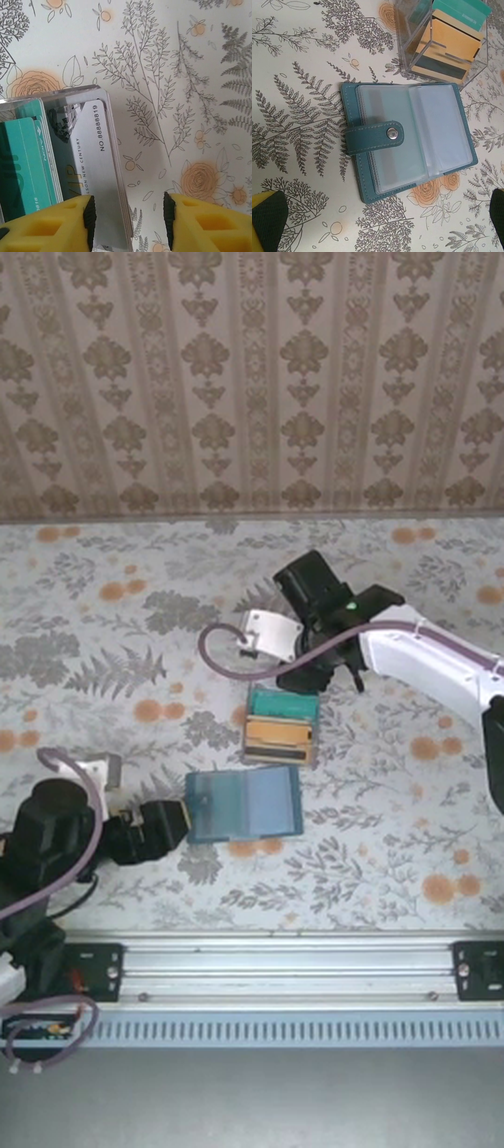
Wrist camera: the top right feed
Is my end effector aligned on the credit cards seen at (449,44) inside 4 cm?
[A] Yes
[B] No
[B]

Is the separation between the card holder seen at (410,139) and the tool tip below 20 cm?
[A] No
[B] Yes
[B]

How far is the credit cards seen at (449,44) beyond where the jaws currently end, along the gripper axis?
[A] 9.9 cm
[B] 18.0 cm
[B]

